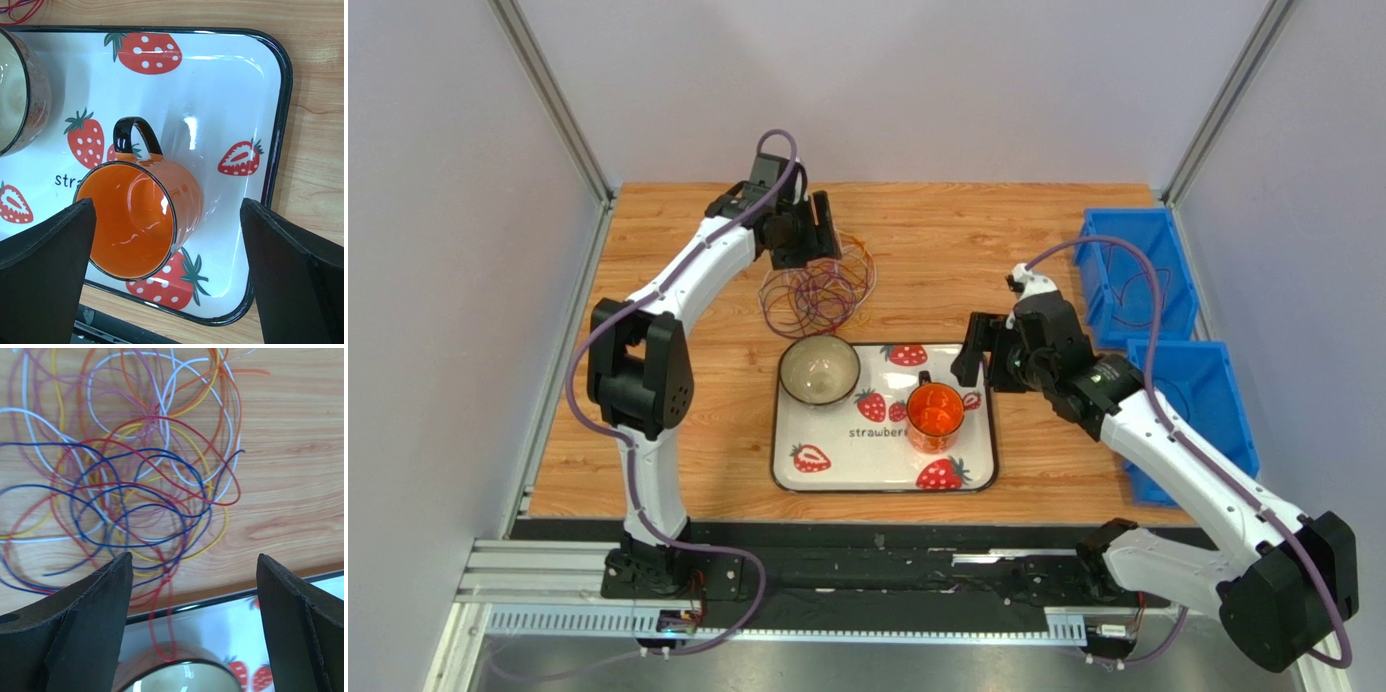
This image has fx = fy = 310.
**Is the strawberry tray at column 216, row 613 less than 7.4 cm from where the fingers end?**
No

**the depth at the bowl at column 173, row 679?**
23.9 cm

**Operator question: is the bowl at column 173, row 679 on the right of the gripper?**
No

